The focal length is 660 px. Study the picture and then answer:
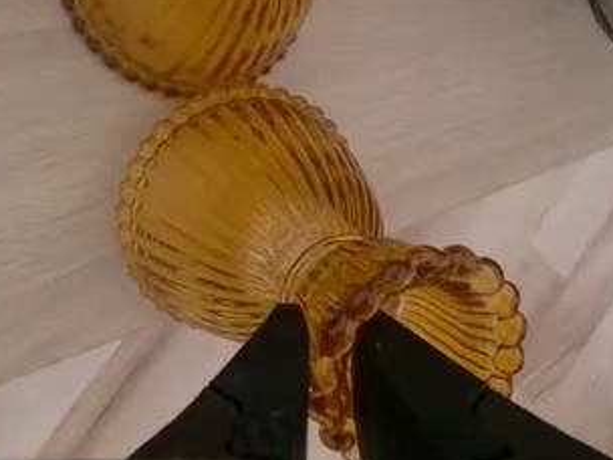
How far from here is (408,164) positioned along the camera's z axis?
8.37 inches

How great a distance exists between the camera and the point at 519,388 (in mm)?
455

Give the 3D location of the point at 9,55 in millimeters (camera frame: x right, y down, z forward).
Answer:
(-74, -43, 157)

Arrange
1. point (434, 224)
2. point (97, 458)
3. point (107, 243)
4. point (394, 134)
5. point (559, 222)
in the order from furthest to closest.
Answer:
point (559, 222) → point (434, 224) → point (97, 458) → point (394, 134) → point (107, 243)

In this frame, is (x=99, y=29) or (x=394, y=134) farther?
(x=394, y=134)

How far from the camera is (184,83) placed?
16.4 cm

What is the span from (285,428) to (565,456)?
26 mm

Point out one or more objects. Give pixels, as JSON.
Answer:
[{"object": "amber glass holder", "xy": [287, 253]}]

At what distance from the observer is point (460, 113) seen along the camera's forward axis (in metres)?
0.218

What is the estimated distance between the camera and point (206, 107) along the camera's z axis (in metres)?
0.161

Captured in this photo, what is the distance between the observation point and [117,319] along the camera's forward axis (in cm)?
18.0

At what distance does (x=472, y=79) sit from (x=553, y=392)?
0.324 meters

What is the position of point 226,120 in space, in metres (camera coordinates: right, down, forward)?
(-0.019, -0.027, 0.157)

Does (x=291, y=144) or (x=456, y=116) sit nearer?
(x=291, y=144)

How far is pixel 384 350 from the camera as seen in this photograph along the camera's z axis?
0.286 feet

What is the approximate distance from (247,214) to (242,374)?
69 millimetres

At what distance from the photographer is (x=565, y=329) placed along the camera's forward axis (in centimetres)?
46.6

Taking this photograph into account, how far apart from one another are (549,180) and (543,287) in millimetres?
73
